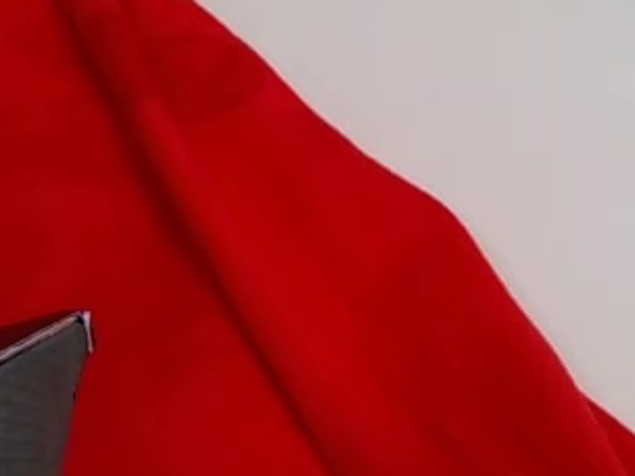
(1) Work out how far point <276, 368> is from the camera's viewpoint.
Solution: Looks like 16.4 cm.
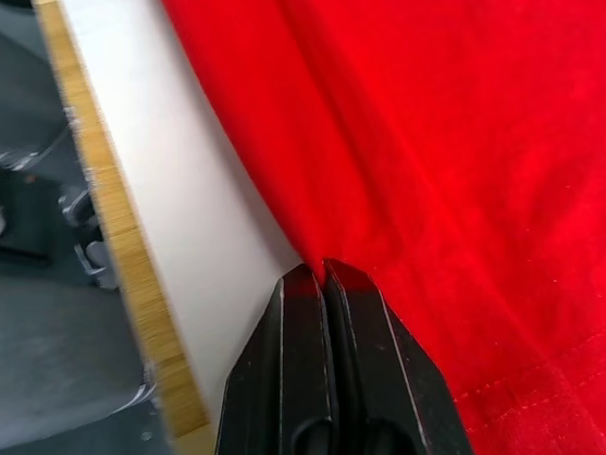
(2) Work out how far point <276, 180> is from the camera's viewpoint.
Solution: Looks like 10.2 cm.
